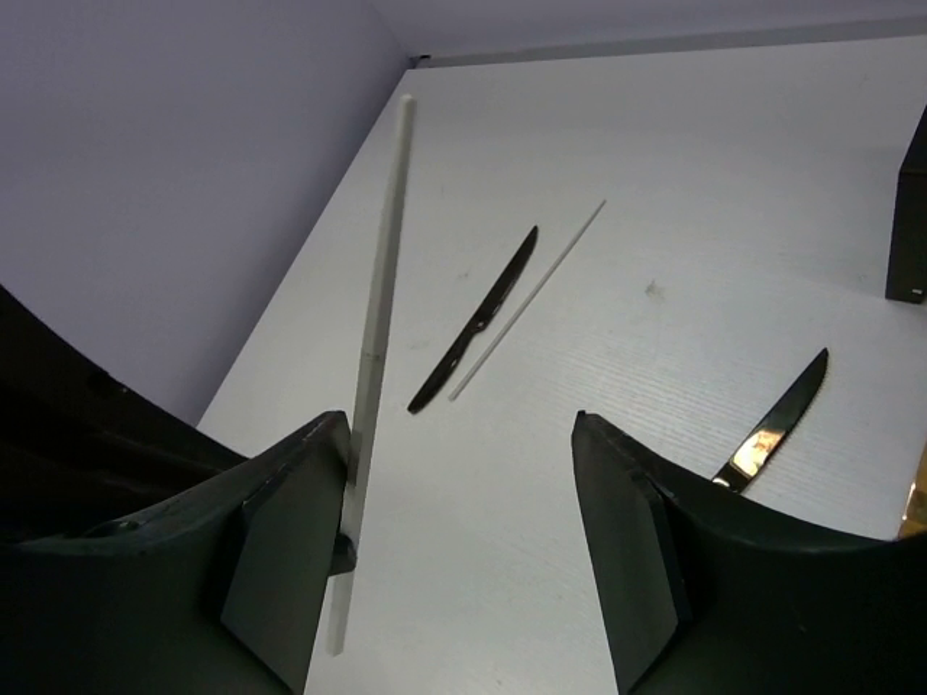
Going to the black caddy and then back again, does the gripper move leftward first, in the camera's view?

no

If the robot's leftward approach in the camera view was meant to end in line with the black caddy, which error did it make, overshot or stopped short?

overshot

